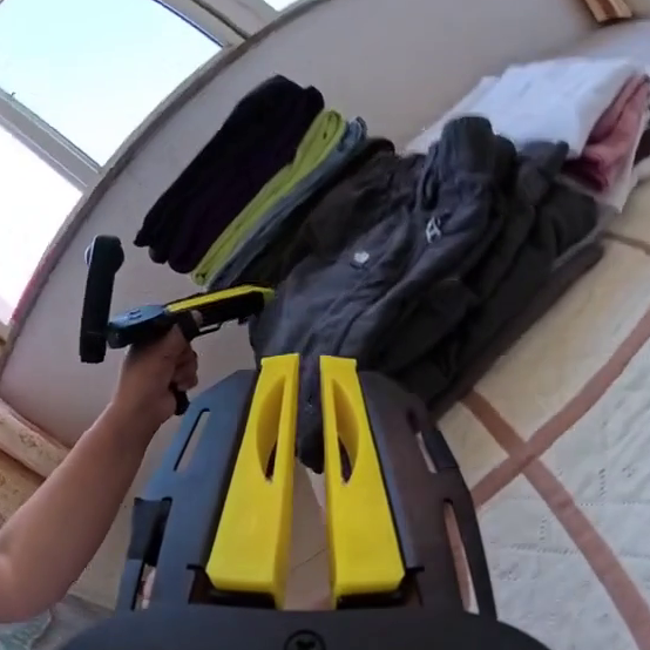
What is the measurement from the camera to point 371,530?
60 mm

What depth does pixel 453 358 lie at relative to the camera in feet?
0.758

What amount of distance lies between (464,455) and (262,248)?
41.0 cm

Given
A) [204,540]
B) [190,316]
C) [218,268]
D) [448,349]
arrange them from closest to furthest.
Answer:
1. [204,540]
2. [448,349]
3. [190,316]
4. [218,268]

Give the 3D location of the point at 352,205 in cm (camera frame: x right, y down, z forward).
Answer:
(3.4, -14.9, 40.4)

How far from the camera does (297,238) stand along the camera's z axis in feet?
1.538

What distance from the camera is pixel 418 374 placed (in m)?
0.234

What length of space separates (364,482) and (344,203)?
0.392 metres

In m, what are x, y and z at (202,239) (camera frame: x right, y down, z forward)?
(-0.202, -0.149, 0.531)

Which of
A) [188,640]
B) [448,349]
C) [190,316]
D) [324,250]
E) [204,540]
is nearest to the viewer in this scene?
[188,640]

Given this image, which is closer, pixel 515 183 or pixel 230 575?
pixel 230 575

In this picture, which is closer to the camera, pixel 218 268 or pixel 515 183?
pixel 515 183

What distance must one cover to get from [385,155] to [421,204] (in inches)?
8.19

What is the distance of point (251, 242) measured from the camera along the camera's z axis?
1.675 feet

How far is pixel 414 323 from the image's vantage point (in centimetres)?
22.5

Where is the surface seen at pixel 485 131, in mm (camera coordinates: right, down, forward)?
(138, -176, 252)

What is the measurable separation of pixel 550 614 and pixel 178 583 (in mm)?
193

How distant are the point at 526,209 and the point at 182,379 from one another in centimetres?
35.4

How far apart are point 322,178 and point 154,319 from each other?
32.0cm

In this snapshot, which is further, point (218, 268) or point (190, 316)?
point (218, 268)

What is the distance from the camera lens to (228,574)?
5.0cm

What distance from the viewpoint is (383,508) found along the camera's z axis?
0.214 feet

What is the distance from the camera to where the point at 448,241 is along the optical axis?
0.748ft
